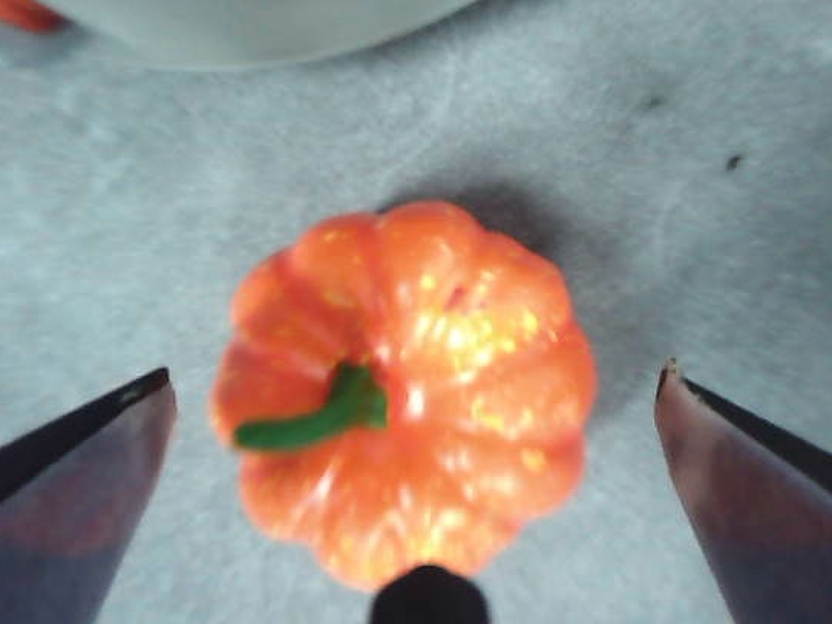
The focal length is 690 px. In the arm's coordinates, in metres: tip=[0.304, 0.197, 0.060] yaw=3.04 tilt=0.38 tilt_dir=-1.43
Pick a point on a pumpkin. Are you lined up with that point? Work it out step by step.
Pumpkin: pixel (406, 387)
Going straight down, the gripper lands at: (418, 385)
Error right in the image ≈ -0.003 m
Error up in the image ≈ 0.000 m
Image right, in the arm's axes = (cos(yaw), sin(yaw)) = (cos(3.04), sin(3.04)) = (-0.995, 0.101)
Image up, in the arm's axes = (-sin(yaw), cos(yaw)) = (-0.101, -0.995)
Move = error right × image right + error up × image up = -0.003 × (-0.995, 0.101) + 0.000 × (-0.101, -0.995) = (0.003, 0.000) m
Target = tip + move = (0.304, 0.197) + (0.003, 0.000) = (0.307, 0.197) m
Distance to move = √(0.003² + 0.000²) = 0.003 m
Lined up (within 0.02 m)? 0.003 < 0.02, so yes
